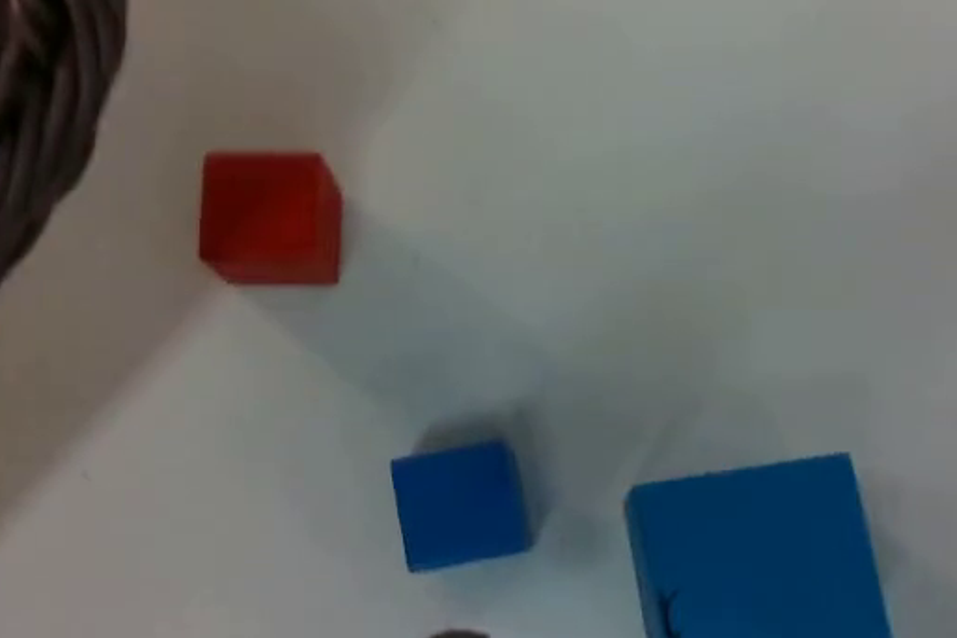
To swap the places of the red block at [271, 224] and the small blue block at [461, 508], which way in the image must the red block at [271, 224] move, right or left? Answer: right
Compared with the right side of the image, does the left side show more or less of the red block at [271, 224]? Answer: more
